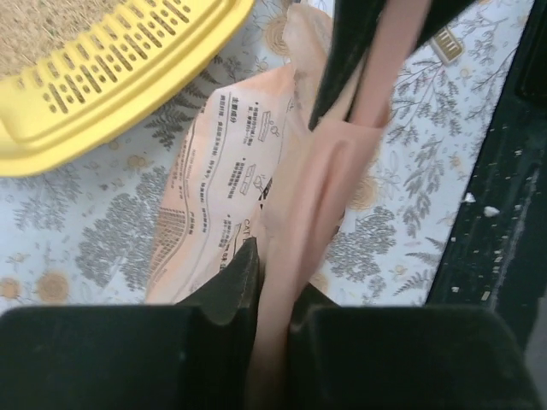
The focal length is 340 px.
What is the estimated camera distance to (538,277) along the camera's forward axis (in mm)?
356

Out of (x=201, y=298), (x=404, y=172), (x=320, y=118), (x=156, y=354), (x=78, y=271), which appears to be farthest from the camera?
(x=404, y=172)

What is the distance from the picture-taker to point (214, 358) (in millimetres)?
51

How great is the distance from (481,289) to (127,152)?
15.36 inches

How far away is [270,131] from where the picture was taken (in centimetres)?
24.1

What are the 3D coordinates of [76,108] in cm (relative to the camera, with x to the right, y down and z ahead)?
(-13.1, -6.9, 22.9)

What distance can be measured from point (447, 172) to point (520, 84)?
0.426 feet

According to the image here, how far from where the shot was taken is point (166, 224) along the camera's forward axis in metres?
0.27

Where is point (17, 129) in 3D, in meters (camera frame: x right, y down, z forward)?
(-0.167, -0.053, 0.221)

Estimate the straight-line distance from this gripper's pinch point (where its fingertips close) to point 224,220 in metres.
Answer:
0.09

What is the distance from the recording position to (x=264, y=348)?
0.264 ft

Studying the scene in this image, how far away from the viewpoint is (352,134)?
0.07 metres

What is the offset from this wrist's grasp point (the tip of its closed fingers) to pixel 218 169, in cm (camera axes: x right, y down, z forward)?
(-3.4, -4.6, 9.6)

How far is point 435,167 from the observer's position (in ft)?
1.15

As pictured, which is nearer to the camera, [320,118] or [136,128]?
[320,118]

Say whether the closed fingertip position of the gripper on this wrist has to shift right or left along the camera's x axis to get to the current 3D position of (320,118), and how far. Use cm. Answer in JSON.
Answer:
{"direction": "right", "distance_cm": 1.9}

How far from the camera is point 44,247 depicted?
31.3cm

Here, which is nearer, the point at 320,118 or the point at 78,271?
the point at 320,118

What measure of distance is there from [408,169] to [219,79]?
214mm

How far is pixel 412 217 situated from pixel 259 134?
0.20m

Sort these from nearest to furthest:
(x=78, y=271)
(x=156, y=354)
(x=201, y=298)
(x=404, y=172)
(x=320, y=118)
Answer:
(x=156, y=354) → (x=201, y=298) → (x=320, y=118) → (x=78, y=271) → (x=404, y=172)

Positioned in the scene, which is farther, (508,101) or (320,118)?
(508,101)

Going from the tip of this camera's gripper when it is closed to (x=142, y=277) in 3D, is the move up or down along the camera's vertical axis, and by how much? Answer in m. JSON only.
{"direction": "down", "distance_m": 0.048}

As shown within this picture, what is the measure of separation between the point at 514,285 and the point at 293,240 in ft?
1.26

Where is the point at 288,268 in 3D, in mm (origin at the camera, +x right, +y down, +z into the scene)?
(5, 15, 83)

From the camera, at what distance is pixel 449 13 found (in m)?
0.07
